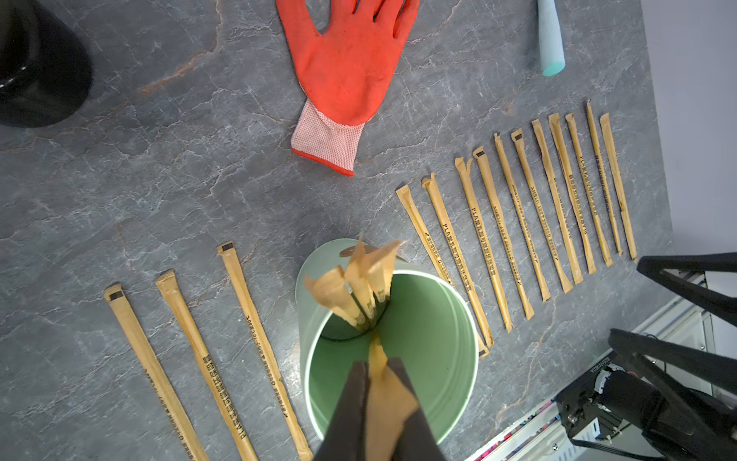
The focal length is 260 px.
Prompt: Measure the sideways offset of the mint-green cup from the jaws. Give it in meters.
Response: right: 0.052

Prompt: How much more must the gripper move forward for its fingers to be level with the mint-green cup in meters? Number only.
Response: 0.057

